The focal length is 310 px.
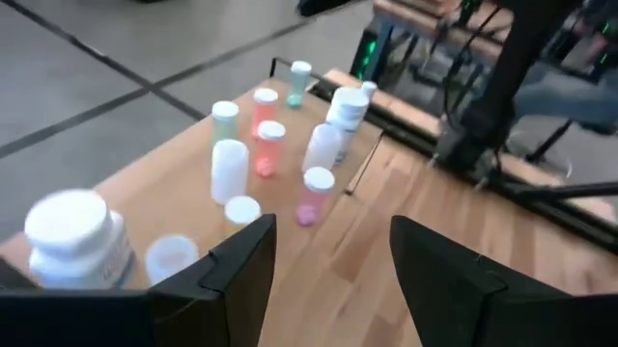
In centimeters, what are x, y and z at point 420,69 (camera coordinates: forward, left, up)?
(260.2, -91.3, 89.3)

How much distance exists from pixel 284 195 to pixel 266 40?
9.308ft

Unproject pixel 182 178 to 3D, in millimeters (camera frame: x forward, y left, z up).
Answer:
(319, 132, -2)

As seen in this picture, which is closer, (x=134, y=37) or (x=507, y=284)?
(x=507, y=284)

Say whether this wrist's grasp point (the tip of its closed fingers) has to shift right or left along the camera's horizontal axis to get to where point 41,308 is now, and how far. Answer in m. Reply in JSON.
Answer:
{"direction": "left", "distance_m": 0.040}

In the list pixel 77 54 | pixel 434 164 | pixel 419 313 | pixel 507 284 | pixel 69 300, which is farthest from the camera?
pixel 77 54

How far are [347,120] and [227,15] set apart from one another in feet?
10.48

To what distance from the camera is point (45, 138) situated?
153.8cm

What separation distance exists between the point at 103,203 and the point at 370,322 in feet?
1.15

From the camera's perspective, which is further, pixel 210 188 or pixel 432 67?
pixel 432 67

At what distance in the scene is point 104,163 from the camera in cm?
151.6

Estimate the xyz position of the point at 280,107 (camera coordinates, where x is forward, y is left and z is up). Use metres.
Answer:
(0.446, 0.044, 0.098)

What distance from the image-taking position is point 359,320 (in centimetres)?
40.9

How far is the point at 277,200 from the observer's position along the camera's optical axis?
0.33 m

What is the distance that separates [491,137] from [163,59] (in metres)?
2.32

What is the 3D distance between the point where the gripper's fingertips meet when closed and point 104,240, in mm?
161

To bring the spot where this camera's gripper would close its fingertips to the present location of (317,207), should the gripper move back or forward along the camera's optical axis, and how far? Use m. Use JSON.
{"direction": "forward", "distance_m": 0.189}

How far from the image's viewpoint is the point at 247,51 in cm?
262.9

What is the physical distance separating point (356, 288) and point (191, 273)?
410 millimetres

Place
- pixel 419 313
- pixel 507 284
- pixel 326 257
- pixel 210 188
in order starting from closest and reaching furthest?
1. pixel 507 284
2. pixel 419 313
3. pixel 210 188
4. pixel 326 257

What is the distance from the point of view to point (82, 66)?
1.99 metres

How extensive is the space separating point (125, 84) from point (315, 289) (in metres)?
2.09

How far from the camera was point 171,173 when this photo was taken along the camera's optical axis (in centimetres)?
32.3

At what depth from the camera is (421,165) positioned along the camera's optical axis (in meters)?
0.67

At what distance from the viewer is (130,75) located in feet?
6.72

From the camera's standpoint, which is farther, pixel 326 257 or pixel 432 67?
pixel 432 67

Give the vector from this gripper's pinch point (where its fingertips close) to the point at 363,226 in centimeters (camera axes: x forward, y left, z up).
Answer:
(41.0, -7.7, -6.5)
